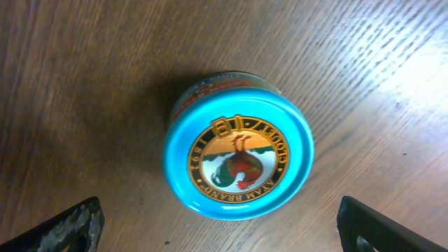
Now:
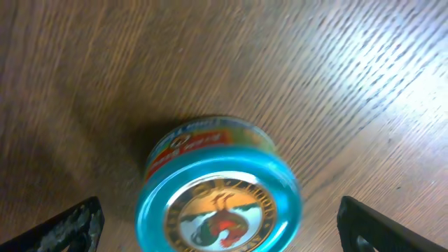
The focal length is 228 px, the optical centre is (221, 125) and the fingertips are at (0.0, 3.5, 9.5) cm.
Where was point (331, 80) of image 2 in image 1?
[343, 42]
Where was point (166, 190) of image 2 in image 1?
[192, 128]
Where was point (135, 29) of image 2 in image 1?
out of view
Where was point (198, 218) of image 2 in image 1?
[218, 158]
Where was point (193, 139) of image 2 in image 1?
[216, 85]
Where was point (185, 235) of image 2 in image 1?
[206, 174]
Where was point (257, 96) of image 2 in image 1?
[273, 55]
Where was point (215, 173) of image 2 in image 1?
[237, 113]
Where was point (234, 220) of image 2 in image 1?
[251, 162]
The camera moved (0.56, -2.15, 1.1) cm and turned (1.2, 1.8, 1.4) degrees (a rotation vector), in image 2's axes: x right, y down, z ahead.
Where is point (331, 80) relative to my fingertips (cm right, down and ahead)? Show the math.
In image 1: (343, 42)
Lens distortion: small
Corrected for the turn = (343, 42) rotated by (-1.2, -1.8, -1.4) degrees = (331, 46)
Parallax in y = 46 - 80 = -34 px
Pixels from centre = 46 - 125 = -79 px
Depth = (focal length * move down - pixels from centre * move ahead) / parallax = (228 * (-2.15) - (-79) * 1.1) / (-34) = (-490.2 - (-86.9)) / (-34) = -403.3 / (-34) = 11.9 cm
Right of the camera = (x - centre x) * depth / focal length = (331 - 221) * 11.9 / 228 = 5.7 cm
Down from the camera = (y - centre y) * depth / focal length = (80 - 125) * 11.9 / 228 = -2.3 cm
Offset = (right, down, depth) - fingertips = (5.7, -2.3, 11.9) - (0.0, 3.5, 9.5) = (5.7, -5.8, 2.4) cm
Would closing now pinch that exact spot? no
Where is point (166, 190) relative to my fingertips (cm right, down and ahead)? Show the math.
In image 1: (192, 128)
Lens distortion: small
Corrected for the turn = (192, 128) rotated by (-1.2, -1.8, -1.4) degrees = (185, 134)
Parallax in y = 134 - 190 = -56 px
Pixels from centre = 134 - 125 = 9 px
Depth = (focal length * move down - pixels from centre * move ahead) / parallax = (228 * (-2.15) - 9 * 1.1) / (-56) = (-490.2 - 9.9) / (-56) = -500.1 / (-56) = 8.9 cm
Right of the camera = (x - centre x) * depth / focal length = (166 - 221) * 8.9 / 228 = -2.1 cm
Down from the camera = (y - centre y) * depth / focal length = (190 - 125) * 8.9 / 228 = 2.5 cm
Offset = (right, down, depth) - fingertips = (-2.1, 2.5, 8.9) - (0.0, 3.5, 9.5) = (-2.1, -1.0, -0.6) cm
Would closing now pinch that exact spot? maybe
